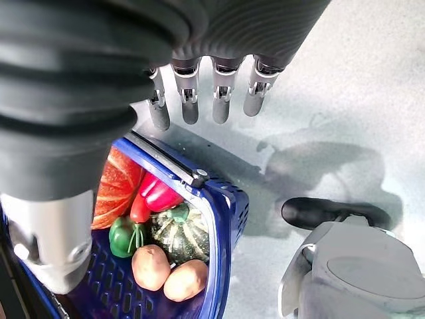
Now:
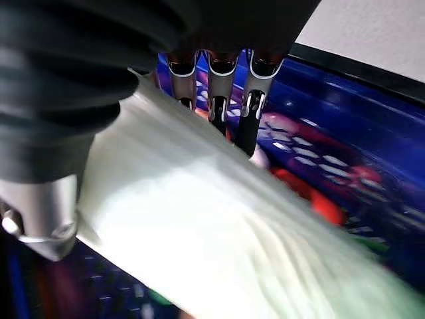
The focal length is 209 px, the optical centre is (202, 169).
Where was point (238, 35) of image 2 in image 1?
on the gripper
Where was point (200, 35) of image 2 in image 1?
on the gripper
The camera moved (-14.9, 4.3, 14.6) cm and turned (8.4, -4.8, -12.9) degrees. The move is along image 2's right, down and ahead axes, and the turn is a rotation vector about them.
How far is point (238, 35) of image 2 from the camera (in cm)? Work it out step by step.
Same point in image 1: it moves with the camera, so can't triangulate
Depth by eye ≈ 7.3 cm
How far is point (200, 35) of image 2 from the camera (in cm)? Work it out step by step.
Same point in image 1: it moves with the camera, so can't triangulate
Depth by eye ≈ 6.9 cm
